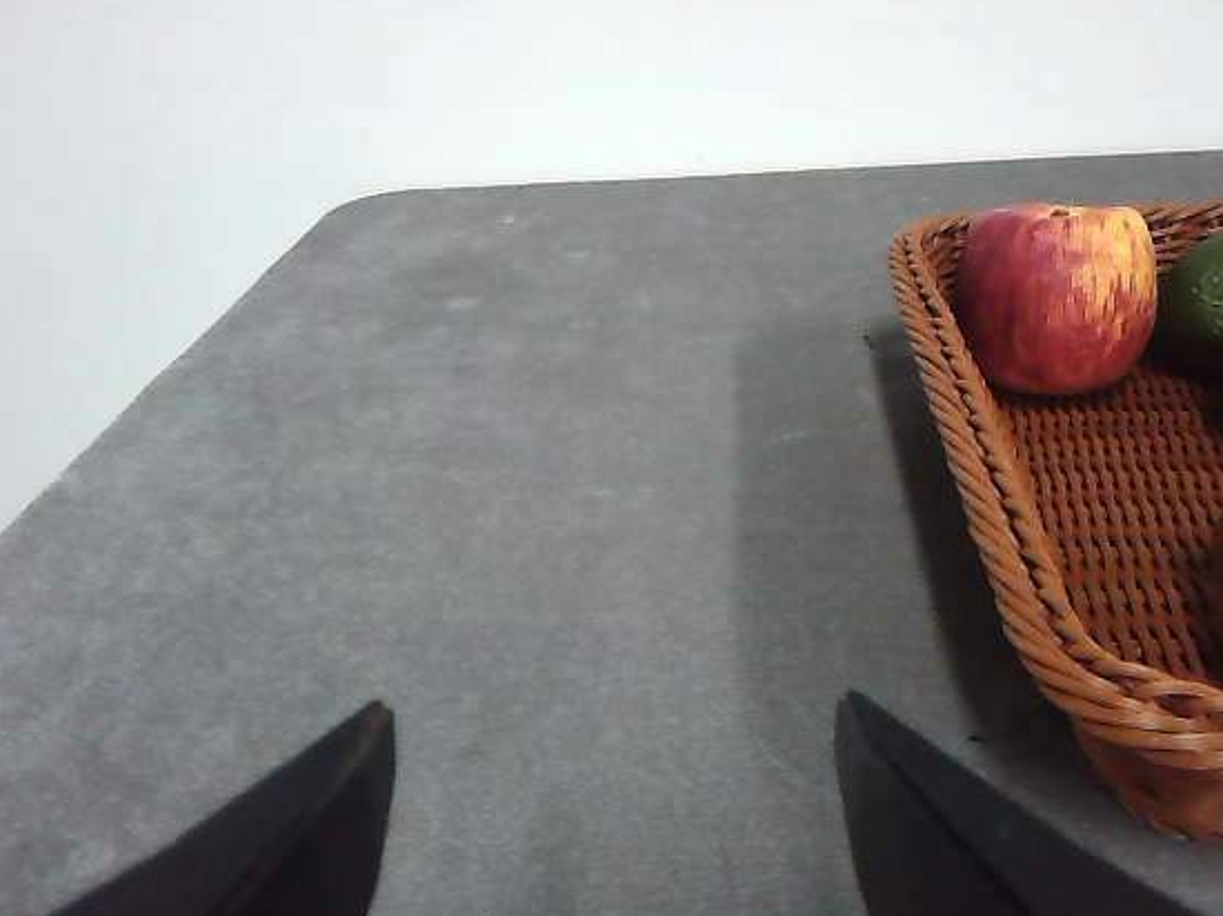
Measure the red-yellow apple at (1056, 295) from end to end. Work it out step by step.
True size ~ 6.7 cm
Edge pixels: (1056, 205), (1056, 392)
Size in pixels = 392 - 205 = 187 px
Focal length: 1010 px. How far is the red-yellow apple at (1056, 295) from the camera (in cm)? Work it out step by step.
Distance from the camera = focal length * true size / size in pixels = 1010 * 6.7 / 187 = 36.2 cm
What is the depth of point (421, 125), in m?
0.699
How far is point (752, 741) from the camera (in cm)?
27.1
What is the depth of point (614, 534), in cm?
35.6
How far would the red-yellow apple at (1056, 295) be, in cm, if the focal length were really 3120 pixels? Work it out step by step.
Distance from the camera = focal length * true size / size in pixels = 3120 * 6.7 / 187 = 111.8 cm
